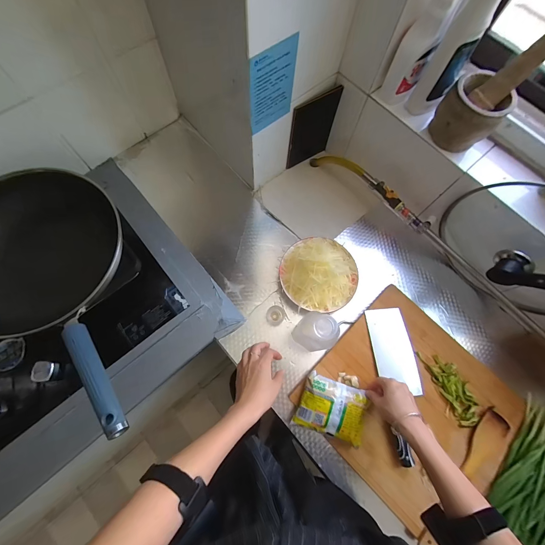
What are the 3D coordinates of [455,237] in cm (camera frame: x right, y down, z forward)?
(40.8, -7.9, 61.3)

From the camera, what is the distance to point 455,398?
57.2cm

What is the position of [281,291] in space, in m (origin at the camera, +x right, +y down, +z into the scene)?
(0.022, 0.047, 0.656)

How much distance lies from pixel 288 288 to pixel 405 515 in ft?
1.585

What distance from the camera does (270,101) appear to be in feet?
1.710

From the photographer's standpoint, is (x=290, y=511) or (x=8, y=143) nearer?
(x=290, y=511)

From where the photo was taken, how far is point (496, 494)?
52.5 cm

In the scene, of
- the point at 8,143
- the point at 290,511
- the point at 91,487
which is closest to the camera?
the point at 290,511

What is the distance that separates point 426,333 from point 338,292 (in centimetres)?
22.0

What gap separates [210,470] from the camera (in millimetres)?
333

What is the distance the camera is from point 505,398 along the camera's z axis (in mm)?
571

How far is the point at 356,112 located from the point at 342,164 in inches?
4.73

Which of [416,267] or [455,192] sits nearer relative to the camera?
[455,192]

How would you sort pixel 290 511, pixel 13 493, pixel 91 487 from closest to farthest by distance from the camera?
pixel 290 511, pixel 13 493, pixel 91 487

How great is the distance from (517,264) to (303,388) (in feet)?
1.520

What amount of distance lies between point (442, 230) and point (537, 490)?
53.2 centimetres

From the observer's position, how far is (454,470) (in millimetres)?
386

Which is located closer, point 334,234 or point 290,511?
point 290,511

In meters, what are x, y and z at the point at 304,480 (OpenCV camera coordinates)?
(0.051, 0.332, 0.438)

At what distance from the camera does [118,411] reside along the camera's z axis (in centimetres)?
38.6

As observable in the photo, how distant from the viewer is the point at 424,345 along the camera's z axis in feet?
2.033

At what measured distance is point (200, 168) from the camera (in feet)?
2.748

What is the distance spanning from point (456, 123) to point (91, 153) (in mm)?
828
